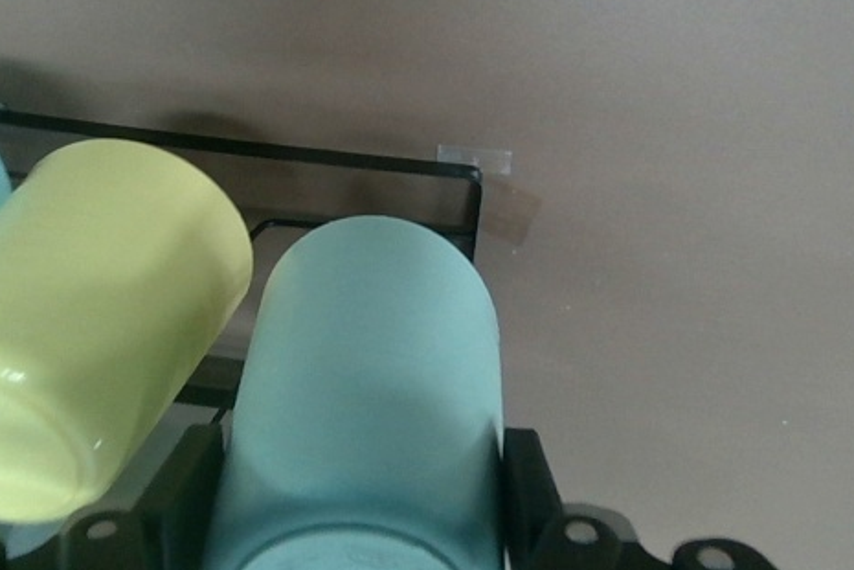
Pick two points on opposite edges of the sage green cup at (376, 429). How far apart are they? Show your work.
Real span ≈ 5.5 cm
Opposite edges: (230, 429), (504, 429)
Span in pixels = 504 - 230 = 274 px
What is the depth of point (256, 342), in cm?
16.4
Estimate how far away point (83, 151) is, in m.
0.202
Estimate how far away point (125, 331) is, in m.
0.169
